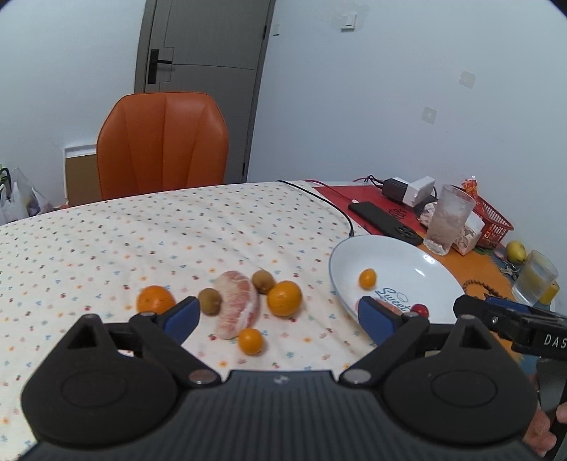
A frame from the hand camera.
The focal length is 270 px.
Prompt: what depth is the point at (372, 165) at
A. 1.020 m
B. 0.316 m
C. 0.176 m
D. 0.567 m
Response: A

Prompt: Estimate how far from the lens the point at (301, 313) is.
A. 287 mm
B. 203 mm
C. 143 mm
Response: A

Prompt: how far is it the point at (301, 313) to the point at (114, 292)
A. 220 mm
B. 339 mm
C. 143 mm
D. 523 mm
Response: A

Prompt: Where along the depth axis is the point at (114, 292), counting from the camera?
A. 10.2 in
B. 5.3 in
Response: A

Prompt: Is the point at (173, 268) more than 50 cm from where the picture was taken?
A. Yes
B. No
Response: B

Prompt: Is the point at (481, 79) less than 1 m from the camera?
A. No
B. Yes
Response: B

